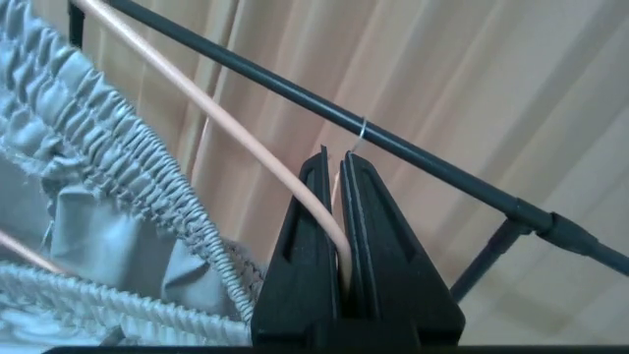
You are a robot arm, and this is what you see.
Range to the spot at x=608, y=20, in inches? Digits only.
18.9
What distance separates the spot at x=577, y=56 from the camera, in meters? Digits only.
0.511
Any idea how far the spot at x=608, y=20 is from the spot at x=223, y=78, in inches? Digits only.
27.2
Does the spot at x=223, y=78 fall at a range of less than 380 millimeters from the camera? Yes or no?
no
